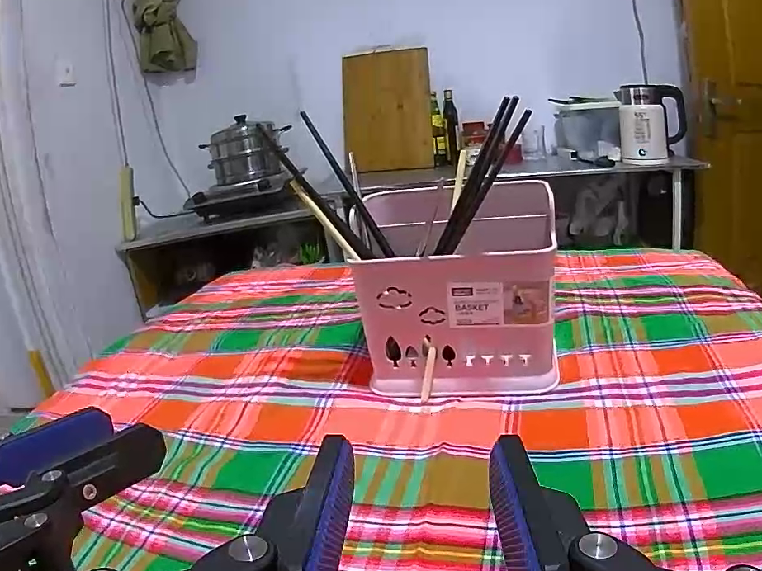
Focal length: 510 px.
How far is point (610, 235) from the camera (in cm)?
171.4
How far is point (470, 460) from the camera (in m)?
0.305
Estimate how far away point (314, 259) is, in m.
1.486
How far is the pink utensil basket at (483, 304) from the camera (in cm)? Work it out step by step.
True span: about 13.9 cm
Opposite edges: (358, 298), (553, 284)
Span in the image = sqrt((553 - 358)^2 + (298 - 284)^2) = 196 px
Distance = focal length * true span / span in the image = 510 * 13.9 / 196 = 36.2 cm
